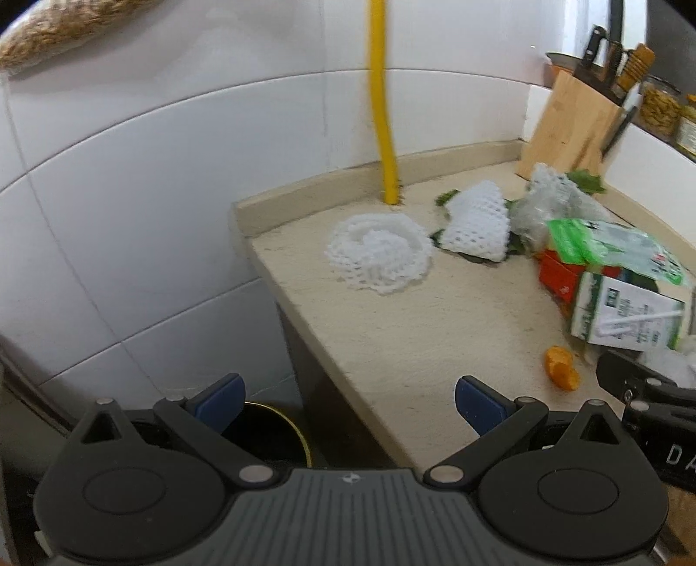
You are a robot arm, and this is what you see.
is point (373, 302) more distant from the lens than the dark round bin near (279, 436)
No.
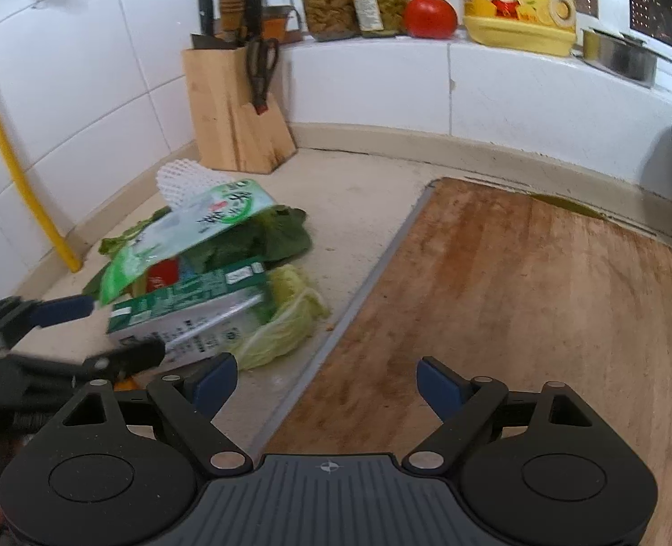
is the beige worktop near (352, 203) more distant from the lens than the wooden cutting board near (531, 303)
Yes.
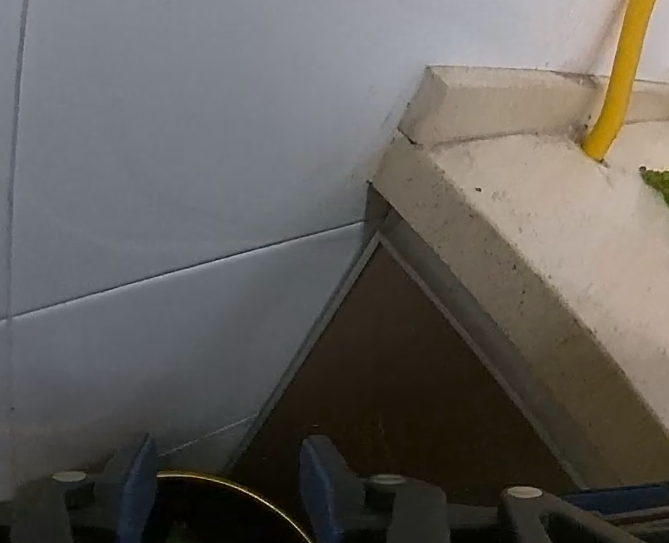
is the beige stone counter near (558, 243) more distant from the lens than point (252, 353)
No.
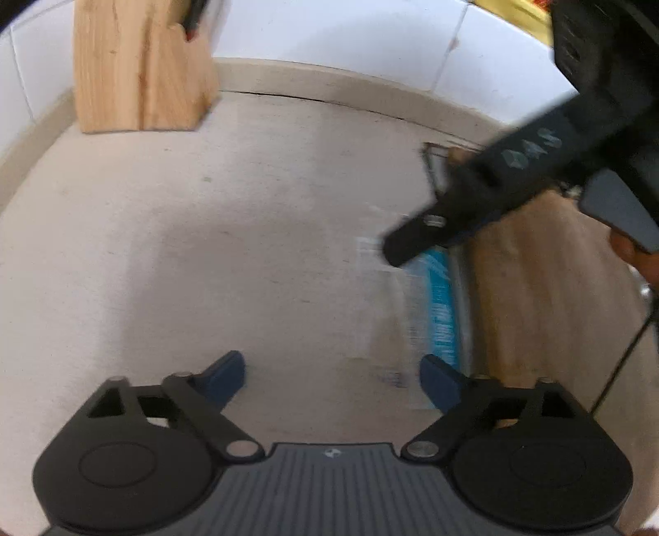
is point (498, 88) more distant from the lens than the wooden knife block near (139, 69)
Yes.
